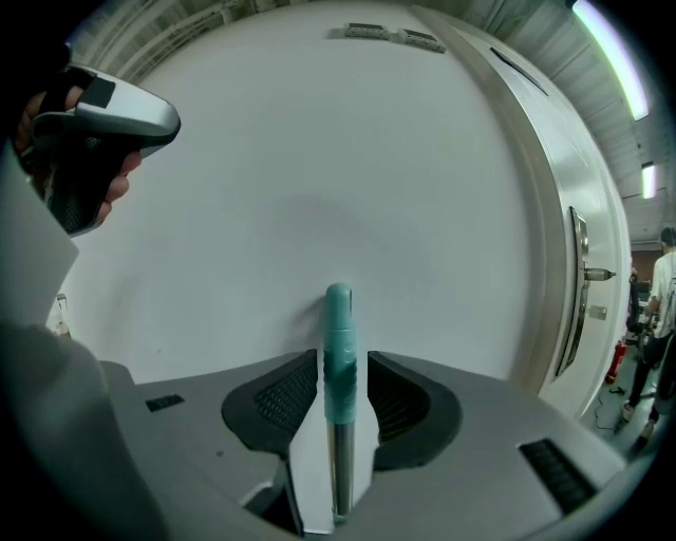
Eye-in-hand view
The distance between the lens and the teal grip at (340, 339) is 98 mm.
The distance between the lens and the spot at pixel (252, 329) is 124 mm.
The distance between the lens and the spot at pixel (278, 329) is 123 mm.
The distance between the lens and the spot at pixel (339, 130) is 122 mm.
